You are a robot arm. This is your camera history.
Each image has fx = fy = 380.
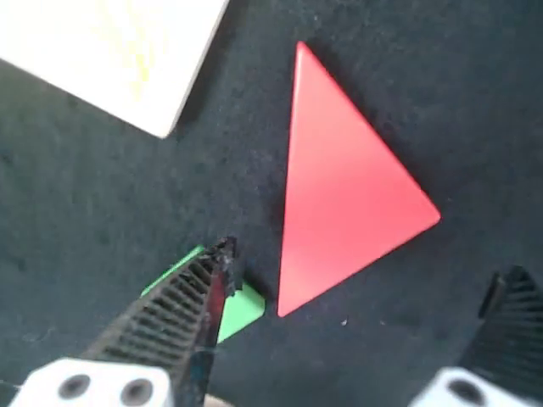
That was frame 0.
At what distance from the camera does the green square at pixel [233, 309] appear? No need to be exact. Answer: 14 cm
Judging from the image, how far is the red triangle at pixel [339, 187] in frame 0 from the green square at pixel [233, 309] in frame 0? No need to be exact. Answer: 6 cm
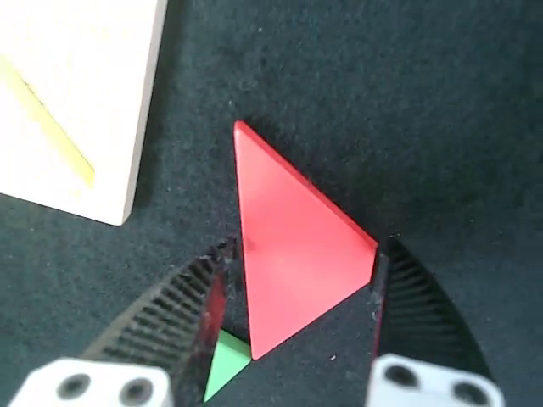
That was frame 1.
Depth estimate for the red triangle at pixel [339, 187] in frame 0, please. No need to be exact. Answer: 12 cm
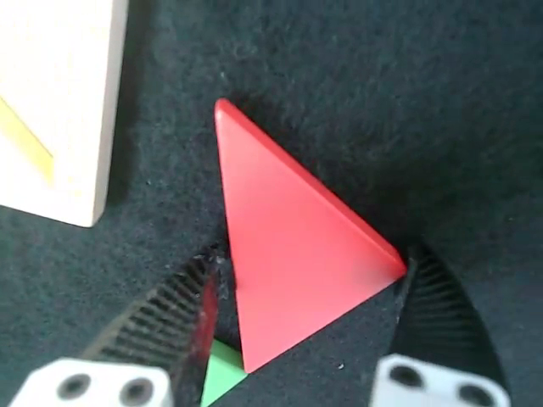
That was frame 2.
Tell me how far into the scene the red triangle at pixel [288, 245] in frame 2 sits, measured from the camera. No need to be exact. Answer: 11 cm
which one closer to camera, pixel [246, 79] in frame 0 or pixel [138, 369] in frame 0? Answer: pixel [138, 369] in frame 0
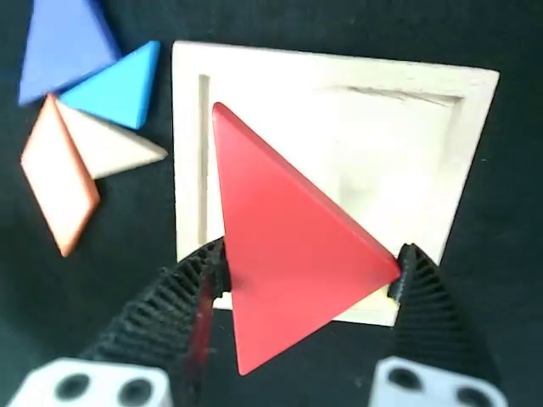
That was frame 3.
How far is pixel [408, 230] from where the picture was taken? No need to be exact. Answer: 18 cm
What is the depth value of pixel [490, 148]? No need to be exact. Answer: 16 cm
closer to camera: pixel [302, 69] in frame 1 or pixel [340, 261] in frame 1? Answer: pixel [302, 69] in frame 1
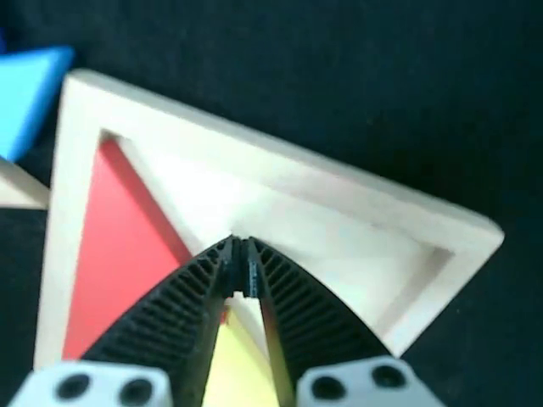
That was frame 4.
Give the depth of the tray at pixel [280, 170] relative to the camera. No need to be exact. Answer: 10 cm
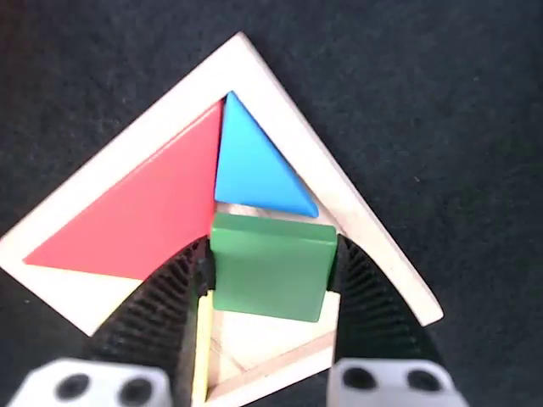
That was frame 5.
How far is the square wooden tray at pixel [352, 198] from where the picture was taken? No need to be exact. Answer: 13 cm
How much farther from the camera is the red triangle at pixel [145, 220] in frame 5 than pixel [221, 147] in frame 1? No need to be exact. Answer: 2 cm
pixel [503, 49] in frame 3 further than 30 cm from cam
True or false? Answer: false
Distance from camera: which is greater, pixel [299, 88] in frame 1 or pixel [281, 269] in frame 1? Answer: pixel [281, 269] in frame 1
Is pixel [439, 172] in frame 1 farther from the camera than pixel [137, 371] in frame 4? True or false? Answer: true
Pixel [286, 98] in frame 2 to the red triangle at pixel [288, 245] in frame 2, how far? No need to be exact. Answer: 4 cm
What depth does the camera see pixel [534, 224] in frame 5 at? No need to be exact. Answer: 14 cm
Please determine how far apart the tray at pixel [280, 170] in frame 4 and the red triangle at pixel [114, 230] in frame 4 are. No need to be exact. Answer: 6 cm
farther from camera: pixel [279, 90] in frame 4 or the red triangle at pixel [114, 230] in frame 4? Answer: the red triangle at pixel [114, 230] in frame 4
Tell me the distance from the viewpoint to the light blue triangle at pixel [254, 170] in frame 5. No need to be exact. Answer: 13 cm
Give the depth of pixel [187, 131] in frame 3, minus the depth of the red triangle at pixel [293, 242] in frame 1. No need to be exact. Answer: 4 cm
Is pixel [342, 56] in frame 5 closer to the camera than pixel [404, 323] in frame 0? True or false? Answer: true
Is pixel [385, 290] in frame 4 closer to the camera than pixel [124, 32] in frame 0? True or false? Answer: false
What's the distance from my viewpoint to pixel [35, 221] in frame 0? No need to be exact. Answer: 14 cm
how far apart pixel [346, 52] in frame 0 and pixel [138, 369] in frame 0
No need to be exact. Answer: 9 cm
